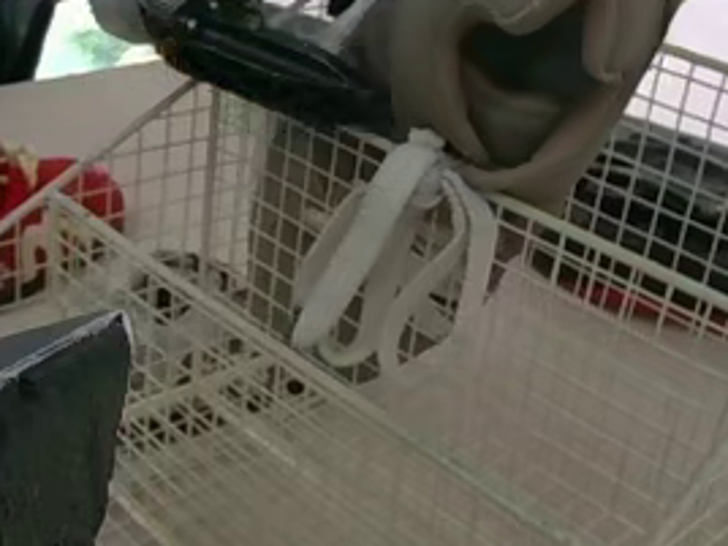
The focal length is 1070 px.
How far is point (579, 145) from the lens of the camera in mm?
300

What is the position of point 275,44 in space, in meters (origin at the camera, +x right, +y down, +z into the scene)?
(-0.028, -0.071, 0.334)

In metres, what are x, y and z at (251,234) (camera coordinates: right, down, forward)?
(-0.041, -0.014, 0.391)

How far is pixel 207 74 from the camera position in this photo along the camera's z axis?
34.9 centimetres

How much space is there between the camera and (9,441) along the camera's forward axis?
77 millimetres

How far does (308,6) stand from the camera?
36.9cm

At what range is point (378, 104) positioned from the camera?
326mm

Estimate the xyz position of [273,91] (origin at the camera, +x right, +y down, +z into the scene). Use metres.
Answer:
(-0.028, -0.057, 0.336)

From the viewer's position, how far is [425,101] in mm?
305

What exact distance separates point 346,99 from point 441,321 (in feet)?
0.25

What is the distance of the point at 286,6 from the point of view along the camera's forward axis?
14.34 inches

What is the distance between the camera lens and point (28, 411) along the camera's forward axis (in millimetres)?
80

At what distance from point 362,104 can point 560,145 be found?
64 millimetres

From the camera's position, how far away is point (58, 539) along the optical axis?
3.34 inches
